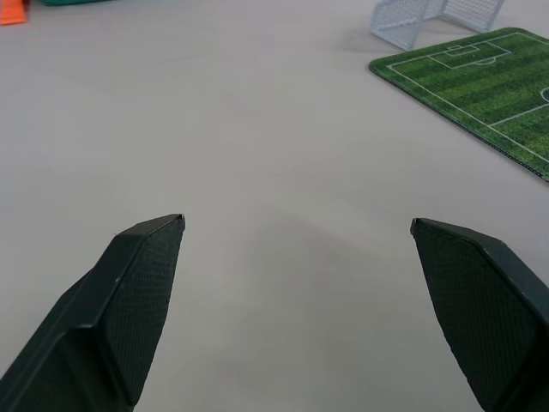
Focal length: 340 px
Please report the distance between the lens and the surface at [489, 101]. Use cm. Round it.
26 cm
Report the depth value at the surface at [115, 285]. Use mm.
61 mm
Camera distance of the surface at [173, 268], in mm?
95 mm
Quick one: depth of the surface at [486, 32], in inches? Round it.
14 in
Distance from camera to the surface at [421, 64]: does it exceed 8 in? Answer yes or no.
yes
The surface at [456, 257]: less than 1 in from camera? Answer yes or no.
no
